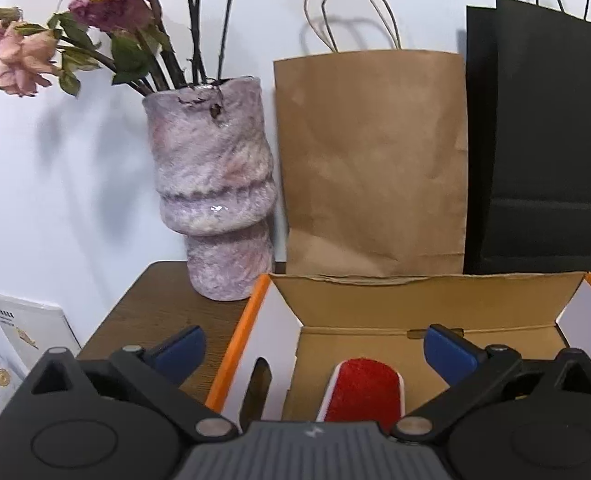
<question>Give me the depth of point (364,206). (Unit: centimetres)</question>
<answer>Approx. 35.5 cm</answer>
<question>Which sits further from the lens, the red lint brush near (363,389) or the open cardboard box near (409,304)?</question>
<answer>The open cardboard box</answer>
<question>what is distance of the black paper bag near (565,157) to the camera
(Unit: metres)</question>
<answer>Approx. 0.254 m</answer>
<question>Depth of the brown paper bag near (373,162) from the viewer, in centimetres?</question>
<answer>Approx. 33.7 cm</answer>
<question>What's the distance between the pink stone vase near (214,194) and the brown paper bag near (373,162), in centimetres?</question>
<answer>Approx. 16.1 cm</answer>
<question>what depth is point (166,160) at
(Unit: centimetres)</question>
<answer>Approx. 31.0 cm</answer>
